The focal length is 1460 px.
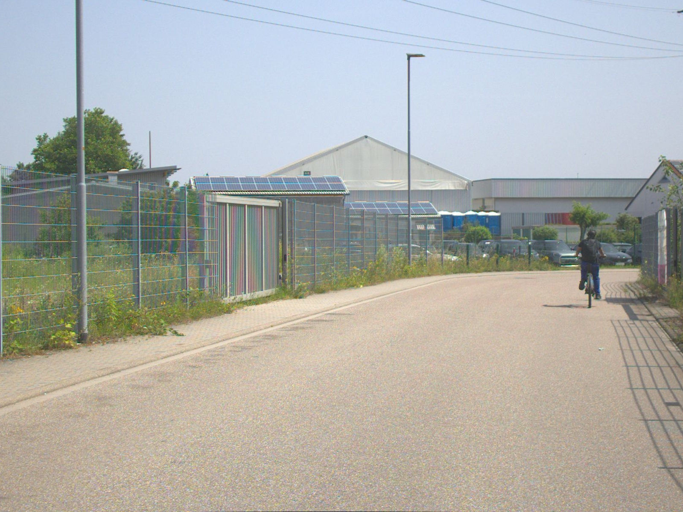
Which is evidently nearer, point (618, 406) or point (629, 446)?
point (629, 446)

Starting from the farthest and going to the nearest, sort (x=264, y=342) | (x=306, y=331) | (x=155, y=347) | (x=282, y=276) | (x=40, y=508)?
(x=282, y=276) → (x=306, y=331) → (x=264, y=342) → (x=155, y=347) → (x=40, y=508)

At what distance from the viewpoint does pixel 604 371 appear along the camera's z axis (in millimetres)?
16220

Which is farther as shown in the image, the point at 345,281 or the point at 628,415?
the point at 345,281

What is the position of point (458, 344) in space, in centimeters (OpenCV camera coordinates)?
(153, 115, 1916)

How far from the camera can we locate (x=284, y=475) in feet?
29.5

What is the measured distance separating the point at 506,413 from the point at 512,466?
9.13 ft

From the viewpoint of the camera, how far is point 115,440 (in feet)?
34.0

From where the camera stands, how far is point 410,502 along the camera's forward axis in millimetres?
8162

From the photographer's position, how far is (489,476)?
29.7ft

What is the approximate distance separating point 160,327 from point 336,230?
1588cm

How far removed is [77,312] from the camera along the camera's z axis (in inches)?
702

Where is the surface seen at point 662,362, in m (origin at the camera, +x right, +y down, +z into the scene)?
(3.83, 1.26, 17.47)

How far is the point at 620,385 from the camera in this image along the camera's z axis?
14.8m

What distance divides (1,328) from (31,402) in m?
4.33

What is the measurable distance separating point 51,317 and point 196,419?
577 cm

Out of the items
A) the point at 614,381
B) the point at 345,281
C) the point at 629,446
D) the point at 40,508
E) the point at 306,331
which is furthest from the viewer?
the point at 345,281

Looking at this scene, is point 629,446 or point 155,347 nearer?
point 629,446

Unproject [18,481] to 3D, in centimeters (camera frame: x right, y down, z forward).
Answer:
(-193, 134, 873)

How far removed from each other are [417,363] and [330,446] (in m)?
6.37

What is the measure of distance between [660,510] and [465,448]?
240 cm

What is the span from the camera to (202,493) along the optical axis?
27.3ft

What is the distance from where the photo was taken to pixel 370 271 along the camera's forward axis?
39323 mm
